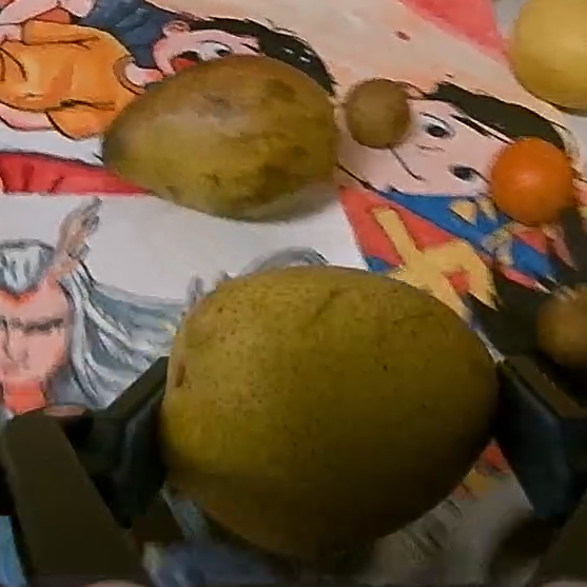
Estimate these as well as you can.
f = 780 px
Input: When the brown fruit @ (x=376, y=112) is moved over to the big green-yellow mango, does it end up farther from the camera or closer to it?
Options: farther | closer
Output: closer
Input: the spot where the big green-yellow mango @ (x=328, y=408) is: what camera-relative move (left/right, up/down, forward/back) gets the yellow fruit @ (x=567, y=49) there?
Options: left: 10.7 cm, down: 9.7 cm, back: 23.6 cm | right: 10.7 cm, up: 9.7 cm, back: 23.6 cm | right: 10.7 cm, down: 9.7 cm, back: 23.6 cm | left: 10.7 cm, up: 9.7 cm, back: 23.6 cm
Output: left: 10.7 cm, down: 9.7 cm, back: 23.6 cm
Input: If the big green-yellow mango were slid to the brown fruit @ (x=376, y=112), which way would it move in the image, down or up?
Options: down | up
Output: up
